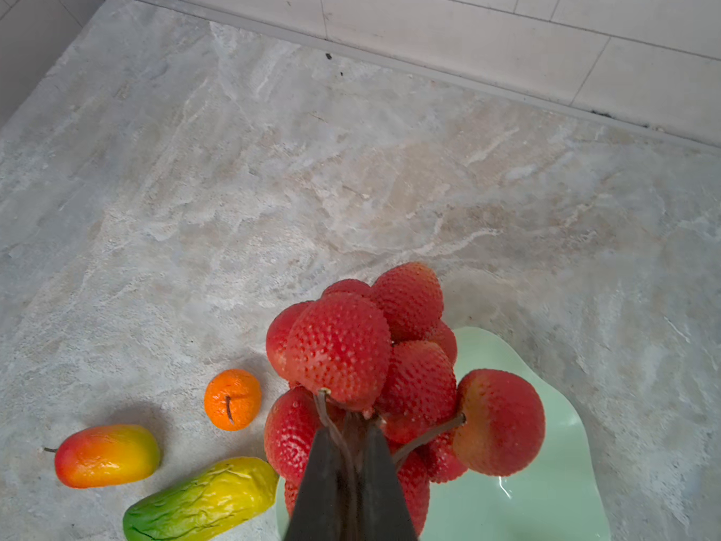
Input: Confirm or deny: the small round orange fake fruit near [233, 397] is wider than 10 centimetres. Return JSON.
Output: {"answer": false}
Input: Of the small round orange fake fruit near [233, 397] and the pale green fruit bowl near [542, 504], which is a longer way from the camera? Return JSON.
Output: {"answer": "small round orange fake fruit"}
